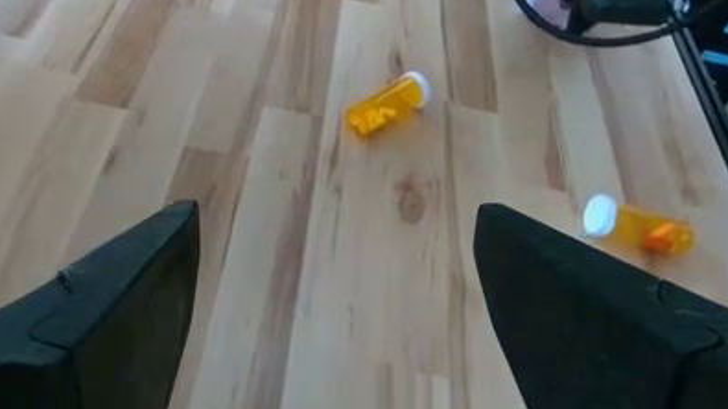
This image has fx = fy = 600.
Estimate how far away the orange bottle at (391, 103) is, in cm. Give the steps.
Actual span ≈ 6.6 cm
Edge pixels: (353, 128), (428, 81)
Span in the image = sqrt((428 - 353)^2 + (128 - 81)^2) = 89 px
Depth = focal length * actual span / span in the image = 600 * 6.6 / 89 = 44.5 cm
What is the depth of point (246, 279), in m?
0.337
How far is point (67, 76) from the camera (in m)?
0.414
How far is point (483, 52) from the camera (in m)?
0.500
